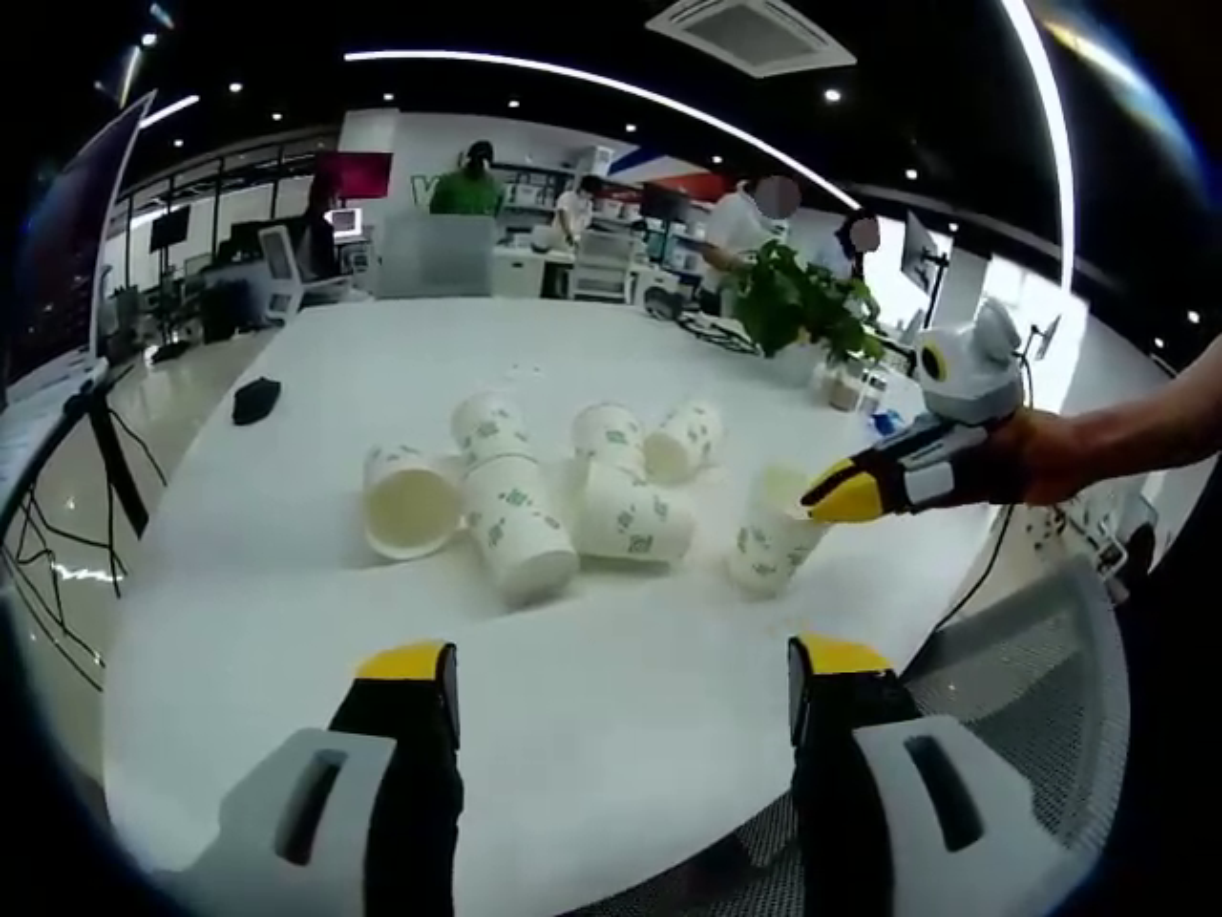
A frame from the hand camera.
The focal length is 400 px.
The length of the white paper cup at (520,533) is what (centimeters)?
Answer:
10.0
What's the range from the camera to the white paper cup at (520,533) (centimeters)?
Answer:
23.9
